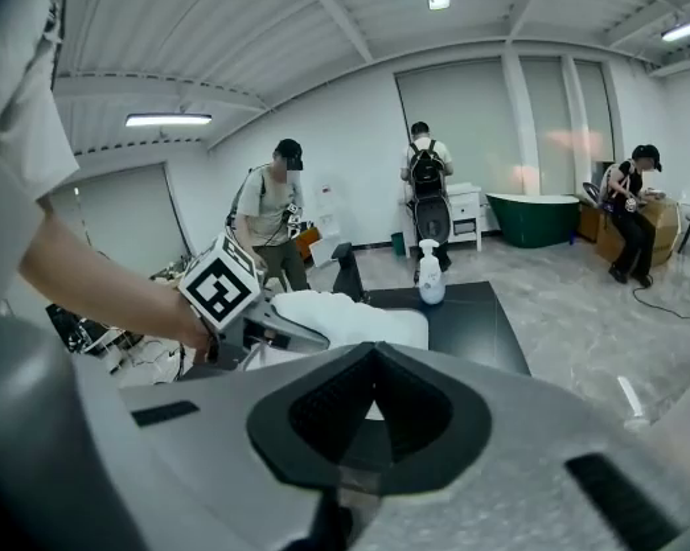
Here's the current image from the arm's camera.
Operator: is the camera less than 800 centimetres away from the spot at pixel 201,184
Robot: Yes.
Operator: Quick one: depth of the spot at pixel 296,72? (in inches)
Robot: 77.3 inches, roughly.
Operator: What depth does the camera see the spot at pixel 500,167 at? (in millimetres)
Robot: The camera is 1999 millimetres from the spot at pixel 500,167.
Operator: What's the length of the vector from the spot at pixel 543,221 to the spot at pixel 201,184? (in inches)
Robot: About 229.7 inches apart.
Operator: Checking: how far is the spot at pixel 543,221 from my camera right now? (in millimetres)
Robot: Maybe 1526 millimetres.
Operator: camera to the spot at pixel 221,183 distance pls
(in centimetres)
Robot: I'd estimate 389.8 centimetres.
